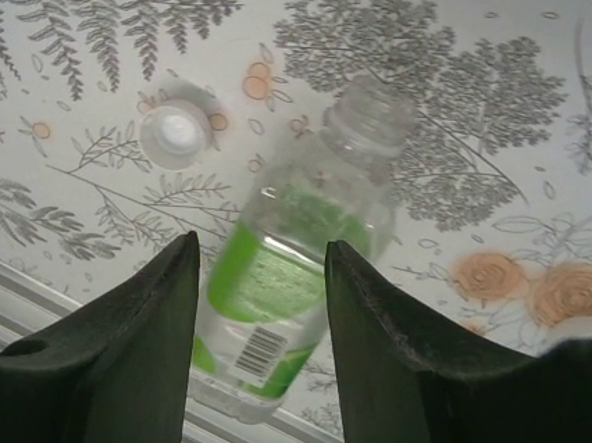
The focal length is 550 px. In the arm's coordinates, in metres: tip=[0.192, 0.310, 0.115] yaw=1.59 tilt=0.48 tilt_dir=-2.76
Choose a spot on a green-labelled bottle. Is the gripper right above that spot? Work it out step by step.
Green-labelled bottle: pixel (286, 279)
Where the gripper would land: (307, 127)
Error right in the image ≈ 0.000 m
Error up in the image ≈ -0.042 m
Image right, in the arm's axes = (cos(yaw), sin(yaw)) = (cos(1.59), sin(1.59)) = (-0.019, 1.000)
Image up, in the arm's axes = (-sin(yaw), cos(yaw)) = (-1.000, -0.019)
Move = error right * image right + error up * image up = 0.000 * (-0.019, 1.000) + (-0.042) * (-1.000, -0.019) = (0.042, 0.001) m
Goal = tip + move = (0.192, 0.310) + (0.042, 0.001) = (0.234, 0.311) m
Length of the move = sqrt(0.042^2 + 0.001^2) = 0.042 m
Lined up (within 0.02 m)? 0.042 >= 0.02, so no
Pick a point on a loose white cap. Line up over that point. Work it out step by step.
Loose white cap: pixel (175, 132)
Where the gripper would land: (307, 127)
Error right in the image ≈ -0.059 m
Error up in the image ≈ -0.003 m
Image right, in the arm's axes = (cos(yaw), sin(yaw)) = (cos(1.59), sin(1.59)) = (-0.019, 1.000)
Image up, in the arm's axes = (-sin(yaw), cos(yaw)) = (-1.000, -0.019)
Move = error right * image right + error up * image up = -0.059 * (-0.019, 1.000) + (-0.003) * (-1.000, -0.019) = (0.004, -0.059) m
Goal = tip + move = (0.192, 0.310) + (0.004, -0.059) = (0.196, 0.251) m
Length of the move = sqrt(0.004^2 + (-0.059)^2) = 0.059 m
Lined up before moving (within 0.02 m)? 0.059 >= 0.02, so no
